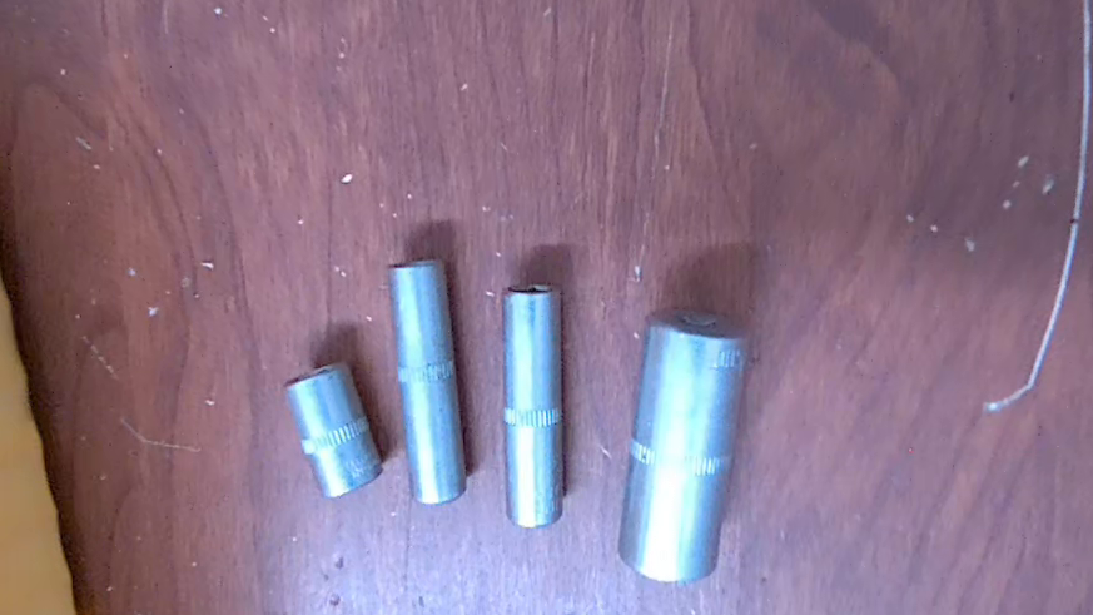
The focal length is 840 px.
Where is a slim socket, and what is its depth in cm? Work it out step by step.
Position in the image: (421, 286)
Edge pixels: (416, 262), (439, 502)
Size in the image = sqrt((439 - 416)^2 + (502 - 262)^2) = 241 px
Physical size ≈ 4.6 cm
Depth = focal length * physical size / size in the image = 840 * 4.6 / 241 = 16.0 cm
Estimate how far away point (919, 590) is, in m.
0.170
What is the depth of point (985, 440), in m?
0.162
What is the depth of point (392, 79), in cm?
17.0
